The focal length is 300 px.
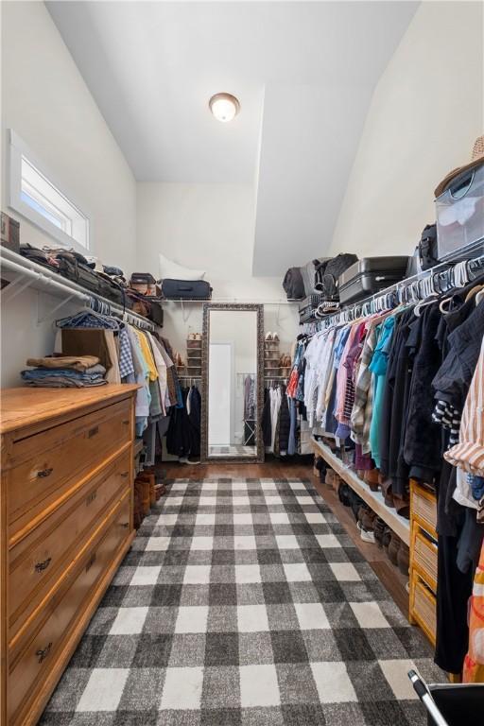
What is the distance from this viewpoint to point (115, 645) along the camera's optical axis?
1.19 metres

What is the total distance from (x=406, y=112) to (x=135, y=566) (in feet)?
10.7

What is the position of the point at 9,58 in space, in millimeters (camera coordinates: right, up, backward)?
(-1182, 1553, -1515)

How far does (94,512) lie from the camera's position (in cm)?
130

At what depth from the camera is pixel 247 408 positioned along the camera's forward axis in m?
3.51

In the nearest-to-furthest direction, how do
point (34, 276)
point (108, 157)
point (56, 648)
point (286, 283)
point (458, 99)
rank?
point (56, 648) < point (34, 276) < point (458, 99) < point (108, 157) < point (286, 283)

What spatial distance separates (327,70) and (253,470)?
138 inches

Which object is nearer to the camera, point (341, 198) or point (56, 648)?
point (56, 648)

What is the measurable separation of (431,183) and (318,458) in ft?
7.77

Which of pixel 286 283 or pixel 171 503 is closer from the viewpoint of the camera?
pixel 171 503

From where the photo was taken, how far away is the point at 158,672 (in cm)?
109

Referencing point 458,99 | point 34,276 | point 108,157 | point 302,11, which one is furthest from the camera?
point 108,157

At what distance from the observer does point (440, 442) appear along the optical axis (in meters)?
1.02

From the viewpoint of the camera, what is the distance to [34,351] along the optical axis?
1.72 metres

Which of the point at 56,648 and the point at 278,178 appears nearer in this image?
the point at 56,648

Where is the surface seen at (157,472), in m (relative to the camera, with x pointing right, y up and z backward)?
(-0.88, -1.13, -3.08)

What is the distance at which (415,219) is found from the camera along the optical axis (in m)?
1.90

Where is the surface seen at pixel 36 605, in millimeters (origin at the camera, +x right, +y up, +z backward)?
(-617, -727, -892)

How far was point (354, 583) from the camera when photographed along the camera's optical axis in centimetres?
154

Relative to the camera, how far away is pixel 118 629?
127 cm

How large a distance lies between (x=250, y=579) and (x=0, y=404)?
1.43 m

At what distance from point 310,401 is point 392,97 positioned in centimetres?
225

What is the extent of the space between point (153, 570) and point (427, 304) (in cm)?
187
